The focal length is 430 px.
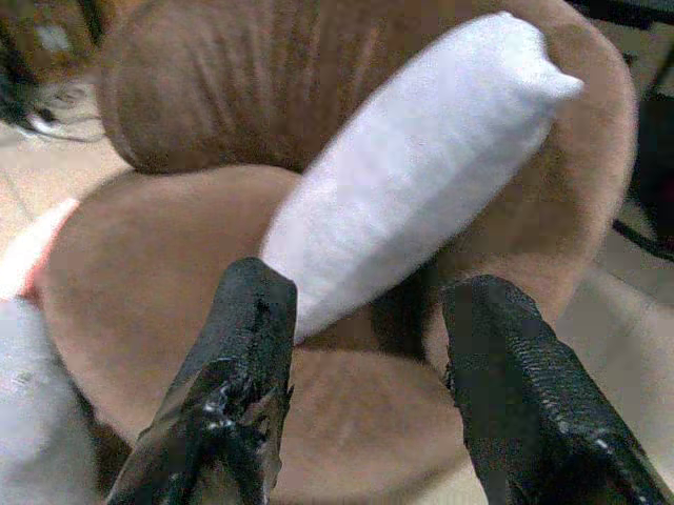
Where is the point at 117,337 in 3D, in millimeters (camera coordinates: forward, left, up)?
(535, 279, -110)

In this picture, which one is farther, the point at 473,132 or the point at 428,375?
the point at 428,375

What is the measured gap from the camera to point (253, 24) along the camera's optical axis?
2.396 ft

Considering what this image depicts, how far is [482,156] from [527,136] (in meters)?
0.034

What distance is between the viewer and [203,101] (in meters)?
0.769

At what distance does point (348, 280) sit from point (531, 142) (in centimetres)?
21.4

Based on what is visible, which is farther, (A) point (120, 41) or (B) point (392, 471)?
(A) point (120, 41)

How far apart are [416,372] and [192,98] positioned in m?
0.604

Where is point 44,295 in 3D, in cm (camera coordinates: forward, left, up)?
(60.4, 42.0, -6.4)

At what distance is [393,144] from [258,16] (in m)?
0.494

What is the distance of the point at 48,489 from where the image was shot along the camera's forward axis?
49.2 centimetres

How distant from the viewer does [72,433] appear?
0.532 meters

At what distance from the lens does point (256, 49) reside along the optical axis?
2.435ft

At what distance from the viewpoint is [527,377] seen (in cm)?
6.4

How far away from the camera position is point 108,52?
2.327 ft

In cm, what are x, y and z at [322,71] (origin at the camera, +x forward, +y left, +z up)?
(71.4, 2.6, 30.1)

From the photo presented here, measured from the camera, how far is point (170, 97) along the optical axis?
0.746 meters

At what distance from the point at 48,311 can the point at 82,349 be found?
102 millimetres

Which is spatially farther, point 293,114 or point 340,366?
point 293,114

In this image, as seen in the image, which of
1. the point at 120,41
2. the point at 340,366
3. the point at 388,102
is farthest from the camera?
the point at 120,41

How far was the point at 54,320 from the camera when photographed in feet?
1.880

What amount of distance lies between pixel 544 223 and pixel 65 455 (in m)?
0.602

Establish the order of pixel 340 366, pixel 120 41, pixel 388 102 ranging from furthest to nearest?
pixel 120 41 → pixel 340 366 → pixel 388 102
